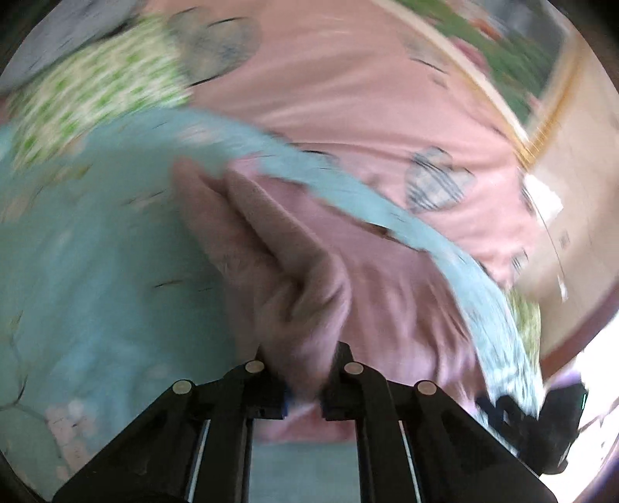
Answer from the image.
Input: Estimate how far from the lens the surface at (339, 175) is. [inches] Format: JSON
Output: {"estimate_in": 17.6}
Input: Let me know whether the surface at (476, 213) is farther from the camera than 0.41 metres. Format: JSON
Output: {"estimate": true}
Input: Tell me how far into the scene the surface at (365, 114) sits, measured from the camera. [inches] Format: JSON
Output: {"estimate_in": 15.1}
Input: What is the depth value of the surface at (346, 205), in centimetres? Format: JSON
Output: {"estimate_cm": 39.8}
